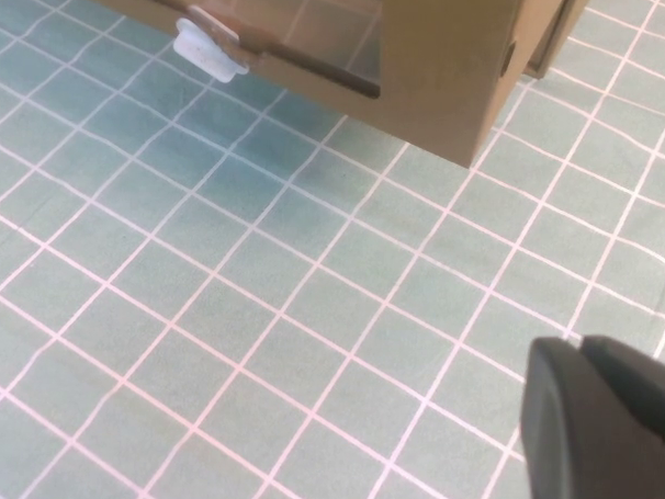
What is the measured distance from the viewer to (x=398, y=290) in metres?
0.396

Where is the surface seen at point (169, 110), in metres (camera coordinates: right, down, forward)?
(-0.114, -0.098, 0.465)

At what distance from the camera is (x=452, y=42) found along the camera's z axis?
0.760 ft

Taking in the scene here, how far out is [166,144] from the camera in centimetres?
44.9

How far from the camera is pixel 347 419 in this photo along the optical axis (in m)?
0.354

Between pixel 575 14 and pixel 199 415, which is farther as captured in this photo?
pixel 575 14

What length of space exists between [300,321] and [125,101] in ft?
0.695

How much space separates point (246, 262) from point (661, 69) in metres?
0.343

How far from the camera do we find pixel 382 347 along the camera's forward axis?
376 millimetres

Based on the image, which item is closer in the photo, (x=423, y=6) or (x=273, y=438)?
(x=423, y=6)

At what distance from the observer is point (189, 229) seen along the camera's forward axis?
1.355 feet

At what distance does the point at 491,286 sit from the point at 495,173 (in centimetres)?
8.7

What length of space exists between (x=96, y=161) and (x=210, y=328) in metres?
0.148

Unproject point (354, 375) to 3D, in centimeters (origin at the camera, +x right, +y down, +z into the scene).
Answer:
(1.2, 7.0, 36.6)

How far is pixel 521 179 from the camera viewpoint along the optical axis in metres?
0.444

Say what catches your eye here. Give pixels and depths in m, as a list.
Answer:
- knob (211, 48): 0.307 m

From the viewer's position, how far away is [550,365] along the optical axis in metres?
0.100

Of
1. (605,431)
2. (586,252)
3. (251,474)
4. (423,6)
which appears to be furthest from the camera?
(586,252)
